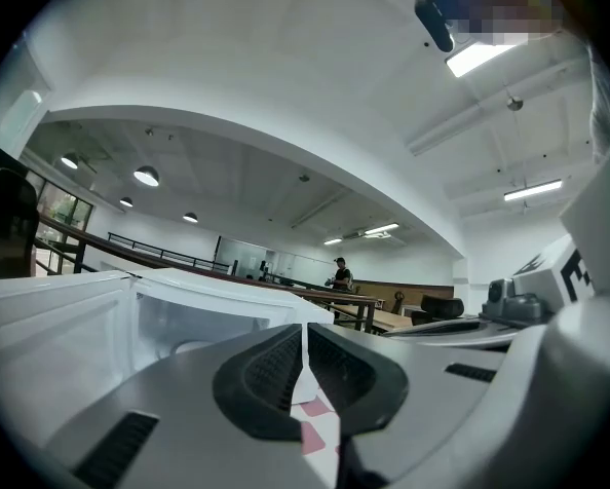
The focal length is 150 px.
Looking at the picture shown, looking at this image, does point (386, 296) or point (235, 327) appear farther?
point (386, 296)

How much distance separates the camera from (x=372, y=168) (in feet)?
5.361

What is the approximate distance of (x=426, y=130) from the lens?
5.855 feet

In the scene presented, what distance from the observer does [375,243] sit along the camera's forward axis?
5.368 metres

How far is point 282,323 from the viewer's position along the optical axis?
0.313 metres

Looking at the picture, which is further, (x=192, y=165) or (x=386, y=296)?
(x=386, y=296)

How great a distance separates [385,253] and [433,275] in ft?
5.779

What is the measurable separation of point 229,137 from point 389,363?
1.646 metres

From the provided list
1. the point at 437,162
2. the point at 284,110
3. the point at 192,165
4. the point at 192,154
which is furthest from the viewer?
the point at 192,165

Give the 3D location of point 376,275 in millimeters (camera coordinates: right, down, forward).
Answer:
(2516, 1101, 5139)

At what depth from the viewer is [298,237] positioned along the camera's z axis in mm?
5808

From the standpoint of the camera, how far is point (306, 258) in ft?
18.939

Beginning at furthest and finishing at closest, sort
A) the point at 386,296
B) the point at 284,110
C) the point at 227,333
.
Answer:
the point at 386,296 → the point at 284,110 → the point at 227,333

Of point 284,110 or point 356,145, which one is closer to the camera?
point 284,110

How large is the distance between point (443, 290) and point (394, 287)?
1.478 metres

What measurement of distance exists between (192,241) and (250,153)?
3719 mm

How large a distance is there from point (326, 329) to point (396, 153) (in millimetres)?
2743

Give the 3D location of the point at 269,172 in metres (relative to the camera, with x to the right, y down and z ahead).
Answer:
(-0.782, -1.612, 3.216)

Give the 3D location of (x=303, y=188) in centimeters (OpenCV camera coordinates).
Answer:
(-3.5, -134.6, 359.9)

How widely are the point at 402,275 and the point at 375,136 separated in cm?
416.7

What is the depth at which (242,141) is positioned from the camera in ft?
3.905

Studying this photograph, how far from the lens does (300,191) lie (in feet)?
12.242

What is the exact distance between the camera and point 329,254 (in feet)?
19.629
